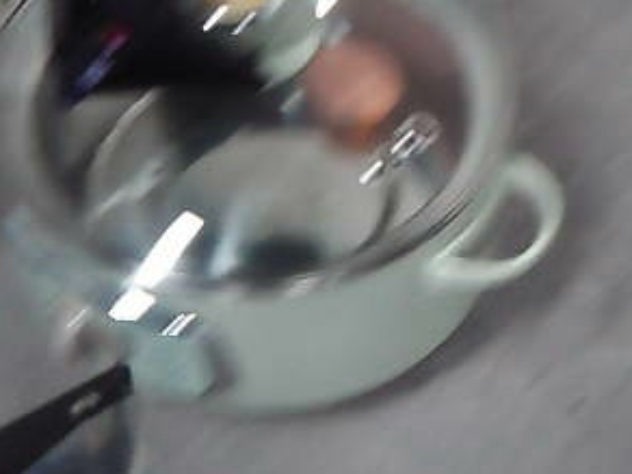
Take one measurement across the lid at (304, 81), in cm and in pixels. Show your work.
Physical span ~ 21.9 cm
Opposite edges: (33, 211), (467, 4)
Apparent span = sqrt((467 - 33)**2 + (211 - 4)**2) = 481 px
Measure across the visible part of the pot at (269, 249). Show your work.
Physical span ~ 23.2 cm
Opposite edges: (11, 243), (507, 74)
Apparent span = sqrt((507 - 11)**2 + (243 - 74)**2) = 524 px
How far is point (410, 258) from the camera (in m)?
0.403
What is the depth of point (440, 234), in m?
0.409
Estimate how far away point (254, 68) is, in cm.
41.2
